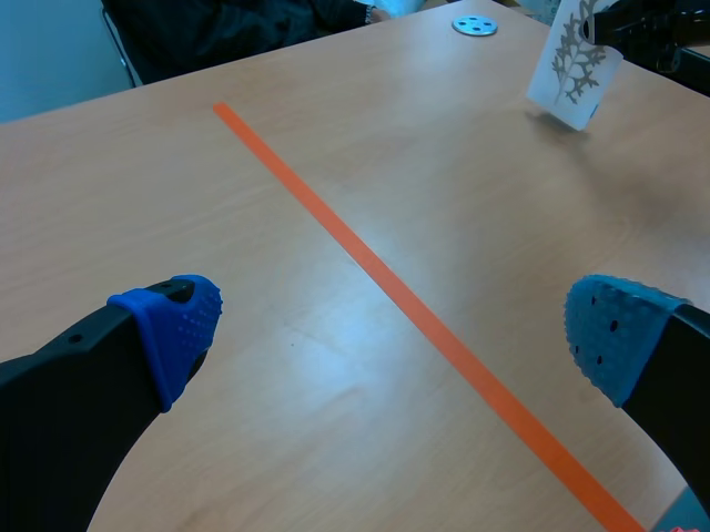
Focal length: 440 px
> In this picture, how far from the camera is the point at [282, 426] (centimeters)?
29.9 cm
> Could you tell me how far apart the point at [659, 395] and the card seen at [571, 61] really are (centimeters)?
51.6 cm
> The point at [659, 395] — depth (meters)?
0.082 m
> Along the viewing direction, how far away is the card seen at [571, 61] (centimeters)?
48.7 cm
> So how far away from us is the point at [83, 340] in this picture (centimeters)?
7.5 cm
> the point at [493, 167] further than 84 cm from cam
No
